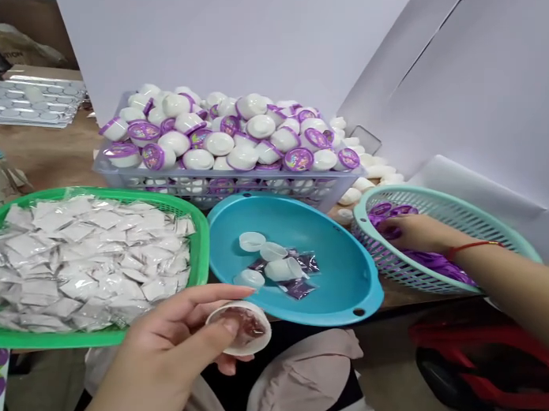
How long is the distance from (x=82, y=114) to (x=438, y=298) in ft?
3.334

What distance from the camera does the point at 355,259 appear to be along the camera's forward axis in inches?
15.46

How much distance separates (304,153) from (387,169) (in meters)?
0.427

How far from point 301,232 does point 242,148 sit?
0.695 ft

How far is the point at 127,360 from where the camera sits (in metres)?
0.122

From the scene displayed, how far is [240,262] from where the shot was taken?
396 millimetres

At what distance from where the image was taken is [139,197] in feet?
1.149

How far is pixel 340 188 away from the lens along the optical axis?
0.481m

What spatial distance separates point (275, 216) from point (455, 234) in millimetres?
277

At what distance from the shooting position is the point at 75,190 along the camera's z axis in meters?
0.317

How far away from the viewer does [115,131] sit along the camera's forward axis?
34.0 cm

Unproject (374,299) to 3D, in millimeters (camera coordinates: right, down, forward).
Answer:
(118, 149, 305)

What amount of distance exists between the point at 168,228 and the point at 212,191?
0.115 metres

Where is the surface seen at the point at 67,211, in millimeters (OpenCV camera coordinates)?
(-282, 9, 294)

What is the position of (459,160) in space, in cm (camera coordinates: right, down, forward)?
(46.2, -14.4, 76.0)

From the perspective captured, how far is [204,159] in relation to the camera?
1.185 feet

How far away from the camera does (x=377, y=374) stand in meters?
1.012
